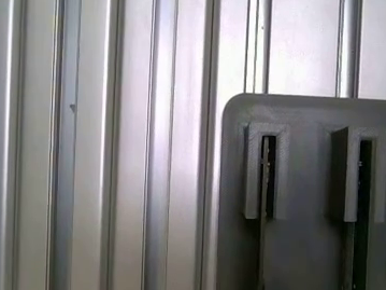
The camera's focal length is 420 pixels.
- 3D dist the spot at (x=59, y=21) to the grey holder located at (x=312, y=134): 4.7 inches
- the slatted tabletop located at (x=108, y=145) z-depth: 7.5 inches
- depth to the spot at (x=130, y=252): 7.3 inches
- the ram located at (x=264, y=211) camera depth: 6.0 inches
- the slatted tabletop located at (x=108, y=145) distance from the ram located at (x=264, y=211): 3.0 inches
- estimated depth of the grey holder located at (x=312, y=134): 6.9 inches
